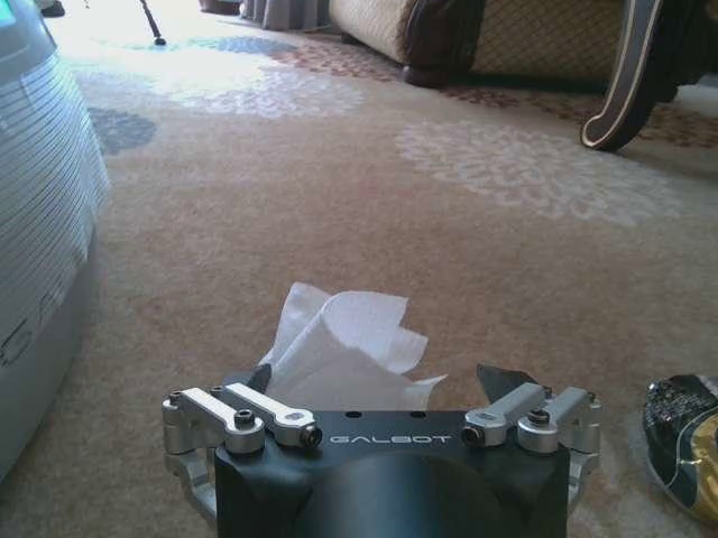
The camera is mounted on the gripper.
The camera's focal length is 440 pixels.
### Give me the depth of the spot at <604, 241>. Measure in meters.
About 0.491 meters.

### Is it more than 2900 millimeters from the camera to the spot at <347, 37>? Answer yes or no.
No.

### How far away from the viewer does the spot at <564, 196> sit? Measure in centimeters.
It's roughly 59.4 centimeters from the lens.

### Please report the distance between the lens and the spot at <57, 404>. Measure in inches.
9.6 inches.

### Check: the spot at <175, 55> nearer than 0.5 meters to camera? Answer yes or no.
No.

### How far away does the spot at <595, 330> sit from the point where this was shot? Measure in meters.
Roughly 0.354 meters.

